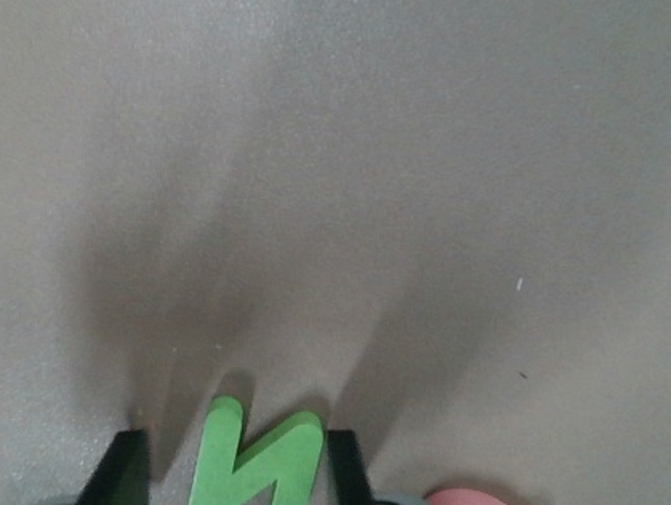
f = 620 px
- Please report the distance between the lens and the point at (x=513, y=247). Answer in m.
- 0.158 m
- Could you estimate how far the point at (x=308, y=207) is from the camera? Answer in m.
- 0.151 m
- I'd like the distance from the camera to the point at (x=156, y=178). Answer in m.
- 0.146 m
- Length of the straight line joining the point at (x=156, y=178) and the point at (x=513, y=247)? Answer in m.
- 0.089 m
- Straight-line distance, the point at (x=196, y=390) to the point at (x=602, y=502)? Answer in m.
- 0.112 m
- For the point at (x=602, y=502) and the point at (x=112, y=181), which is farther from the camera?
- the point at (x=602, y=502)
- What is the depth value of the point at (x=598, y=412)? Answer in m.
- 0.168 m
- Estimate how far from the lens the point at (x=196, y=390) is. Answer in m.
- 0.156 m
